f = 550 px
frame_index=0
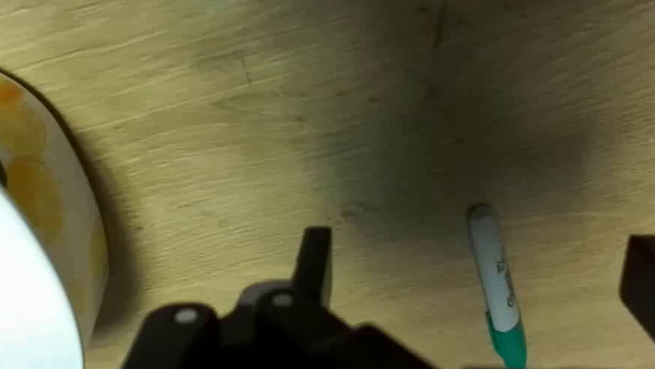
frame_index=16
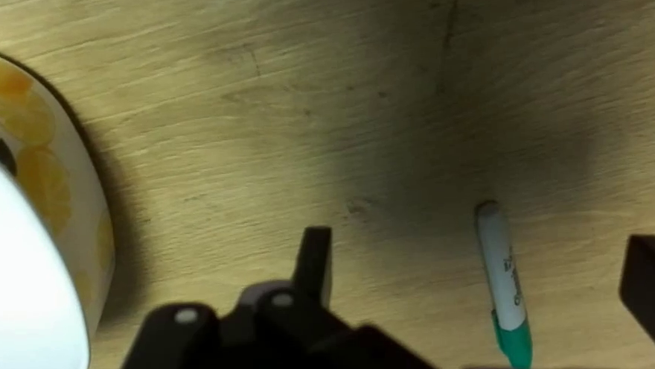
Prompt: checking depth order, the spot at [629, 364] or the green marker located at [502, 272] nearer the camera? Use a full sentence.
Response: Measured from the camera, the closer of the spot at [629, 364] and the green marker located at [502, 272] is the green marker located at [502, 272].

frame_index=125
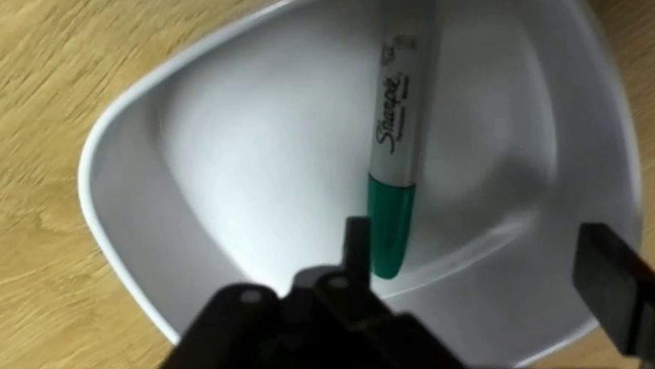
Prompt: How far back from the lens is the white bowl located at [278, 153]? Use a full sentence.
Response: By my estimate, the white bowl located at [278, 153] is 24.3 cm from the camera.

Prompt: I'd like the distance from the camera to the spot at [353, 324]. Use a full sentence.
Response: Relative to the camera, the spot at [353, 324] sits at a depth of 10.0 cm.

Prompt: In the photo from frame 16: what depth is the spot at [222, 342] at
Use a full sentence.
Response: The camera sees the spot at [222, 342] at a depth of 11.1 cm.

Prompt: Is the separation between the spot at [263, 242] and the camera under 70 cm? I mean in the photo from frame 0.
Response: Yes.

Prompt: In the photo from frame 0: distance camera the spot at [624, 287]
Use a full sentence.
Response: The spot at [624, 287] sits 15.0 cm from the camera.

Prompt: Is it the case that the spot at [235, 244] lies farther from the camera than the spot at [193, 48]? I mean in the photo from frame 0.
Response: Yes.

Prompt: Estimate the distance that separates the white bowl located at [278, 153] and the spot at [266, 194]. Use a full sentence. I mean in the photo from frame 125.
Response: The actual distance between the white bowl located at [278, 153] and the spot at [266, 194] is close to 2.3 cm.

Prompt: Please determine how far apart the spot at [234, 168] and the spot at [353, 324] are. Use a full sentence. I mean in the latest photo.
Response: A straight line from the spot at [234, 168] to the spot at [353, 324] would be 15.7 cm long.

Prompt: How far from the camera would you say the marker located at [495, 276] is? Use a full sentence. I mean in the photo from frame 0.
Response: Relative to the camera, the marker located at [495, 276] sits at a depth of 29.6 cm.

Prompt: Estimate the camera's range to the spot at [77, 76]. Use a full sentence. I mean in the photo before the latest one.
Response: The spot at [77, 76] lies at roughly 24.5 cm from the camera.

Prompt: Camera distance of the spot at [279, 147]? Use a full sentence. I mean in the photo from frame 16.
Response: Relative to the camera, the spot at [279, 147] sits at a depth of 26.8 cm.

